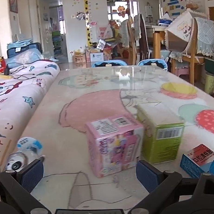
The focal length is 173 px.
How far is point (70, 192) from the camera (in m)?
0.20
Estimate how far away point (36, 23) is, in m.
3.32
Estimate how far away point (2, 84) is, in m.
1.09
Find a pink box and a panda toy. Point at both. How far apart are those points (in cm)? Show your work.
Pink box: at (114, 145), depth ≈ 20.0 cm
Panda toy: at (21, 159), depth ≈ 19.7 cm
Difference across the image ≈ 11.4 cm
Depth difference = 20.0 - 19.7 = 0.3 cm
Straight-line distance = sqrt(difference across the image^2 + depth difference^2) = sqrt(11.4^2 + 0.3^2) = 11.4 cm
